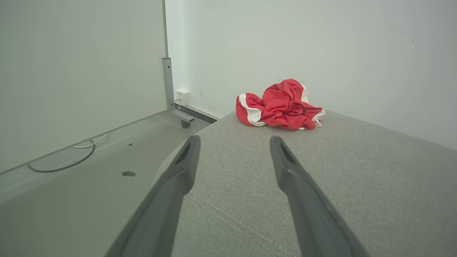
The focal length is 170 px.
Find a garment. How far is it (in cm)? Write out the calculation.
Pixel: (280, 105)
Edge pixels: (236, 104), (311, 104)
Size in pixels = 311 - 236 = 75 px
Real size ≈ 18.6 cm
Depth = focal length · real size / size in pixels = 170 · 18.6 / 75 = 42.2 cm
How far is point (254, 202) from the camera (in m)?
0.247
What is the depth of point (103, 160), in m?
0.742
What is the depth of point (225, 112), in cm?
100.1
